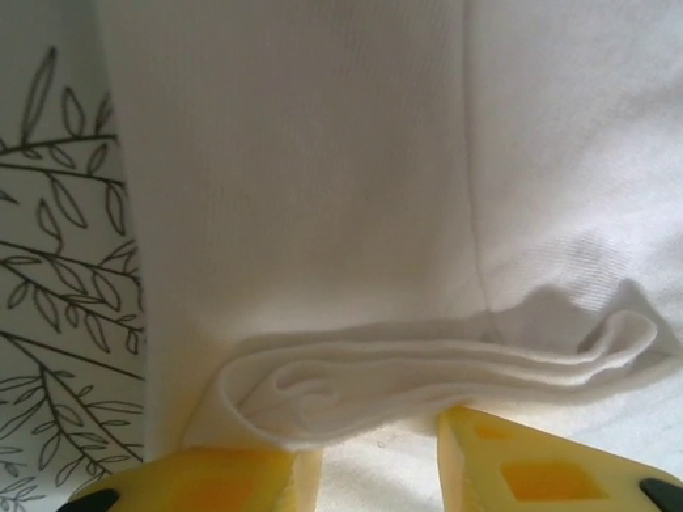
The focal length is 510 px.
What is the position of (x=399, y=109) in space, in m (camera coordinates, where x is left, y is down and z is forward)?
(-0.009, -0.022, 0.075)

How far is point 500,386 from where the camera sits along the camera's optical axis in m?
0.108

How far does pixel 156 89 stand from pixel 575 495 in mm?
76

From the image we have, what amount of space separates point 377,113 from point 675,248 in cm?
9.0

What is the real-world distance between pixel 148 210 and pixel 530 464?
0.205 ft

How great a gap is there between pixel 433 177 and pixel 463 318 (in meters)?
0.030

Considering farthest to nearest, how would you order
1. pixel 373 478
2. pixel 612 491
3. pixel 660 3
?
pixel 373 478, pixel 660 3, pixel 612 491

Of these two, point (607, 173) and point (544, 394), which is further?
point (544, 394)

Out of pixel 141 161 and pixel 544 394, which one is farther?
pixel 544 394

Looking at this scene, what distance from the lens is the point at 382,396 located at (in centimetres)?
9.5

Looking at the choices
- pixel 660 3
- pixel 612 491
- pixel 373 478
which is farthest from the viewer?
pixel 373 478

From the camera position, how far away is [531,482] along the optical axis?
0.232 ft

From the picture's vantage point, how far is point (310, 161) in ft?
0.246

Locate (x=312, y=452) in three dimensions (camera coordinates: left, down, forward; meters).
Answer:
(0.005, 0.035, 0.092)

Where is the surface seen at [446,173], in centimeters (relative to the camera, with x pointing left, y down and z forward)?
(-1.8, -1.4, 8.4)

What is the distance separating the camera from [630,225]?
108 mm

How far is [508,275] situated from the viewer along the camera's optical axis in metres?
0.097

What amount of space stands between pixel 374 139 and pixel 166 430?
2.17 inches

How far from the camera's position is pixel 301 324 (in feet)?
0.275

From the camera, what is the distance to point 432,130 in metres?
0.079

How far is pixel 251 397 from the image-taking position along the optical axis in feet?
0.272

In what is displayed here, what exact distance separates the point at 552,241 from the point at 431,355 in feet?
0.108
